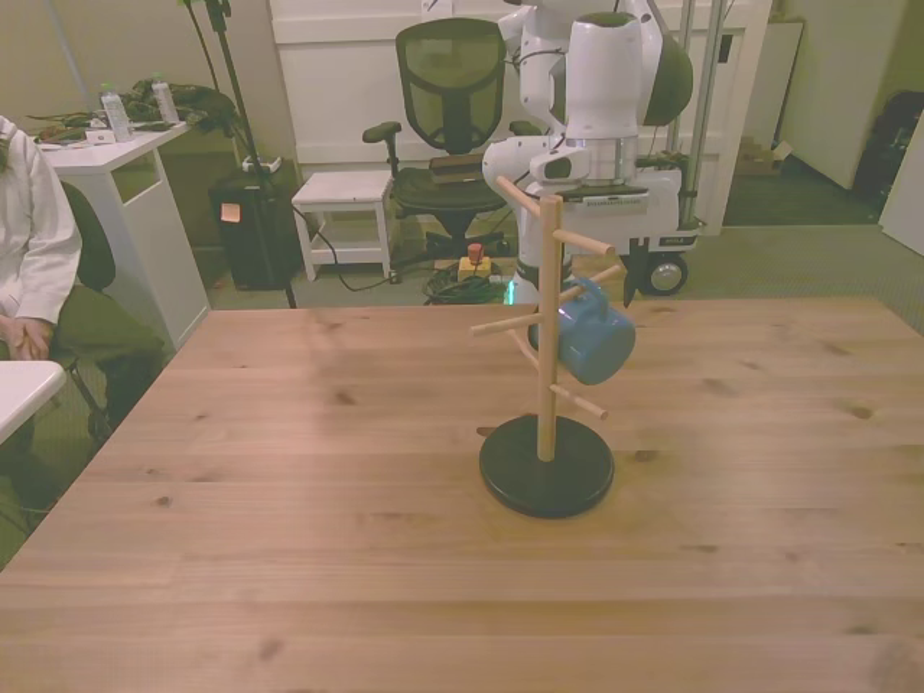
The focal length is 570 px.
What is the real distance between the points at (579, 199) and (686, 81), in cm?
19.8
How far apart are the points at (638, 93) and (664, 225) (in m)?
0.165
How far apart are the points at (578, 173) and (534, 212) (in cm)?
7.0
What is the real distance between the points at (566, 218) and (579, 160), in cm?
7.5
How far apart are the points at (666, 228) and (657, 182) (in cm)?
6.0
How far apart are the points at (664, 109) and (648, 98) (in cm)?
2.6
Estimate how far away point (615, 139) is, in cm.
65.1
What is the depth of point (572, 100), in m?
0.661
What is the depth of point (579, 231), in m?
0.721
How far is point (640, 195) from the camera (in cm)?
70.5
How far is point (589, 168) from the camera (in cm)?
66.8
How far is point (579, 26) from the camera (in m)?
0.635
